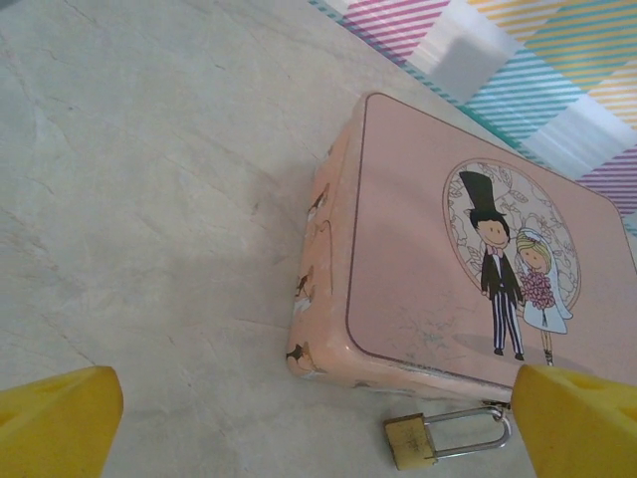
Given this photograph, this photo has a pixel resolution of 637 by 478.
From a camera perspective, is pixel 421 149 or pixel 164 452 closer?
pixel 164 452

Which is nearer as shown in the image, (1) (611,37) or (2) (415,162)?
(2) (415,162)

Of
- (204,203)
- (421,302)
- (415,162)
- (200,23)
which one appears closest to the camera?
(421,302)

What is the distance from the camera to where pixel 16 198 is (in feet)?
0.748

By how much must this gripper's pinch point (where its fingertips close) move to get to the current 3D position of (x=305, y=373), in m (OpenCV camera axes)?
(-0.006, 0.046, 0.146)

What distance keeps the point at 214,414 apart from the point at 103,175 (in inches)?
6.55

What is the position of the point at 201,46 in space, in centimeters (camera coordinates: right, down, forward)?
(-9.6, -16.7, 33.4)

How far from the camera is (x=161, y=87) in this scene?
0.983 feet

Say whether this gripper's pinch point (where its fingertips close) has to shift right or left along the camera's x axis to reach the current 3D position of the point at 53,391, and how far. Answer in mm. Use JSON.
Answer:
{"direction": "left", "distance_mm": 52}

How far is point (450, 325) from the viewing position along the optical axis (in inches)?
8.05

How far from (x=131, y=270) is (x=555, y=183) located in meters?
0.310

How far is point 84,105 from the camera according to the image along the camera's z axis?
269 millimetres

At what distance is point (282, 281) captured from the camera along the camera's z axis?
0.274 meters

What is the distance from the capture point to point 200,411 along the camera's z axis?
8.67 inches

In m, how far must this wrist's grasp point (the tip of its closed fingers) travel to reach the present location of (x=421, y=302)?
0.124

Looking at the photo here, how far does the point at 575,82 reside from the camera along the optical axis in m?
0.405

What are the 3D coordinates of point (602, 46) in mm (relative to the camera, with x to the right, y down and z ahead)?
(279, -187, 373)

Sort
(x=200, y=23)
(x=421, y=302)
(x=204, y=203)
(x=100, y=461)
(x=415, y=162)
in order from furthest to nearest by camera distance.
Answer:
(x=200, y=23) → (x=204, y=203) → (x=415, y=162) → (x=421, y=302) → (x=100, y=461)

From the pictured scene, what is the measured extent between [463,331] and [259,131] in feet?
0.708

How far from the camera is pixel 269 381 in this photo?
0.792ft

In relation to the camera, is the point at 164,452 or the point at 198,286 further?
the point at 198,286

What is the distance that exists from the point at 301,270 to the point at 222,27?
0.240 m

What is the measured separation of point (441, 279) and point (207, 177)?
6.90 inches

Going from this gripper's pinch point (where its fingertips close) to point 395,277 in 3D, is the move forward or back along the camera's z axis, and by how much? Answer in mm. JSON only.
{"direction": "forward", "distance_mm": 110}

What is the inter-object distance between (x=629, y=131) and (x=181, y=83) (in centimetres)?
46.4

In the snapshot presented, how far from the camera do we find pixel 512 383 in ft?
0.672

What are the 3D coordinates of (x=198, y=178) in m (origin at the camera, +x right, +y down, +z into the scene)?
(-0.082, -0.044, 0.280)
